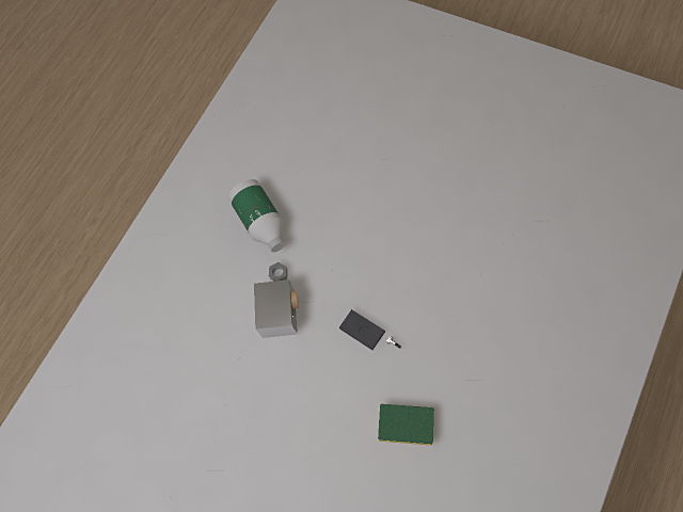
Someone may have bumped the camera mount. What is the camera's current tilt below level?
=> 68°
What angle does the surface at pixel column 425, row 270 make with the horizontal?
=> 0°
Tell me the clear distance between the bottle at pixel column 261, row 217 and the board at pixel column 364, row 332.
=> 6.8 inches
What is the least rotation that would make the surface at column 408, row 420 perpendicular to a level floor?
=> 90°
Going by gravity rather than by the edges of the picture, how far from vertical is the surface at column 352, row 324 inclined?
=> 90°
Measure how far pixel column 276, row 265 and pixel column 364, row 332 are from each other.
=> 8.1 inches
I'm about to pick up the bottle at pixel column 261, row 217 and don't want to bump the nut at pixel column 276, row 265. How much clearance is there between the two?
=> 0.8 inches
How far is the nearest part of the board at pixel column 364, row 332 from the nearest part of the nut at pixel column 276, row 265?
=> 5.4 inches
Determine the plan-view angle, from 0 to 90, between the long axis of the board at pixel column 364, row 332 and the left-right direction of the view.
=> 34°
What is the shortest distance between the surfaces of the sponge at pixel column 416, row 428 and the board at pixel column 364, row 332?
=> 3.9 inches
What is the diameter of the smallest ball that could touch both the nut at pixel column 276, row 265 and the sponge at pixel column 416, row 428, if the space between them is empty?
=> 11.4 inches
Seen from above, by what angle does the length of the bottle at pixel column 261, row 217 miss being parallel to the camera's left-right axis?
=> 59°
